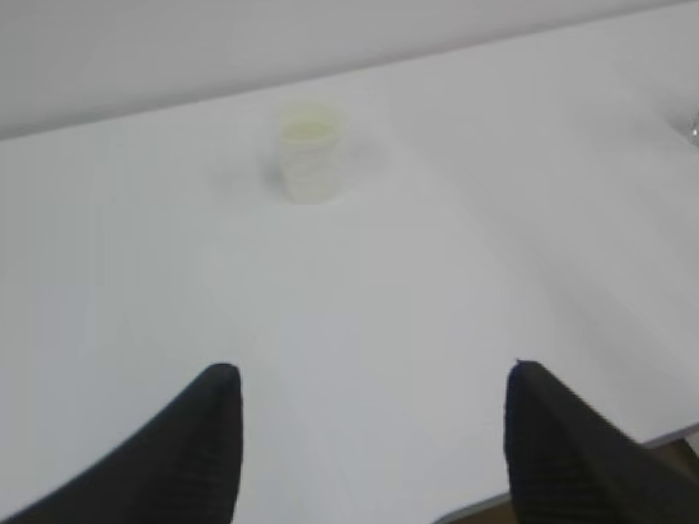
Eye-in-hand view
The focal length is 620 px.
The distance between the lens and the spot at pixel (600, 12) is 867 millimeters.
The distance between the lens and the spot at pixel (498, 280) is 538 millimeters.
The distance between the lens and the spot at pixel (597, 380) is 465 millimeters.
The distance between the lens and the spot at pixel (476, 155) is 663 millimeters.
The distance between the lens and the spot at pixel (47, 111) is 746 millimeters.
